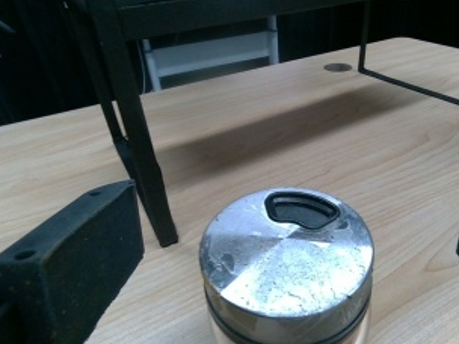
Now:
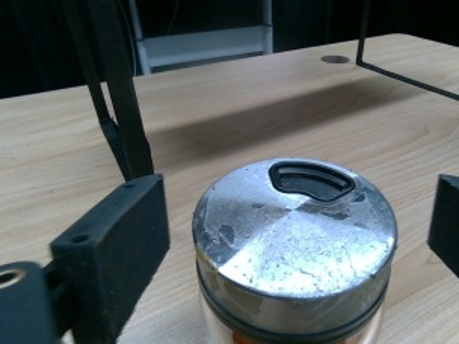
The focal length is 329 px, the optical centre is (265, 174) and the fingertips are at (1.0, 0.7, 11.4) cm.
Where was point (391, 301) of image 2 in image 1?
[390, 308]
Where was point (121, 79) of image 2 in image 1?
[130, 103]
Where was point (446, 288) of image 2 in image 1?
[442, 295]
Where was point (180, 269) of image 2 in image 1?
[192, 282]
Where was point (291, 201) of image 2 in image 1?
[283, 229]
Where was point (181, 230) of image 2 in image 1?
[193, 244]
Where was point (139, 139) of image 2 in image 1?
[149, 159]
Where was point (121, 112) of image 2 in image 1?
[131, 133]
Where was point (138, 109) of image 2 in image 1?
[147, 130]
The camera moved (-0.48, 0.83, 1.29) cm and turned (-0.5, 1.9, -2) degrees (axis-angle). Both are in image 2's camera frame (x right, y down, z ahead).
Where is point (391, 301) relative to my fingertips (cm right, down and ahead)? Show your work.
Same point in image 1: (390, 308)
Lens distortion: small
Without the rotation = (390, 308) rotated by (0.5, -1.9, 2) degrees = (373, 307)
Parallax in x = 373 - 391 = -18 px
Pixels from centre = 373 - 265 = 108 px
Depth = (focal length · move right - pixels from centre · move ahead) / parallax = (329 · (-0.48) - 108 · 1.29) / (-18) = (-157.92 - 139.32) / (-18) = -297.24 / (-18) = 16.5 cm
Right of the camera = (x - centre x) · depth / focal length = (391 - 265) · 16.5 / 329 = 6.3 cm
Down from the camera = (y - centre y) · depth / focal length = (301 - 174) · 16.5 / 329 = 6.4 cm
From the fingertips = (right, down, depth) - fingertips = (6.3, 6.4, 16.5) - (1.0, 0.7, 11.4) = (5.3, 5.7, 5.1) cm
Is that point where the fingertips would close? no
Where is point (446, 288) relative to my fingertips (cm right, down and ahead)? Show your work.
Same point in image 1: (442, 295)
Lens distortion: small
Without the rotation = (442, 295) rotated by (0.5, -1.9, 2) degrees = (423, 296)
Parallax in x = 423 - 446 = -23 px
Pixels from centre = 423 - 265 = 158 px
Depth = (focal length · move right - pixels from centre · move ahead) / parallax = (329 · (-0.48) - 158 · 1.29) / (-23) = (-157.92 - 203.82) / (-23) = -361.74 / (-23) = 15.7 cm
Right of the camera = (x - centre x) · depth / focal length = (446 - 265) · 15.7 / 329 = 8.6 cm
Down from the camera = (y - centre y) · depth / focal length = (288 - 174) · 15.7 / 329 = 5.4 cm
From the fingertips = (right, down, depth) - fingertips = (8.6, 5.4, 15.7) - (1.0, 0.7, 11.4) = (7.6, 4.7, 4.3) cm
Is that point where the fingertips would close? no
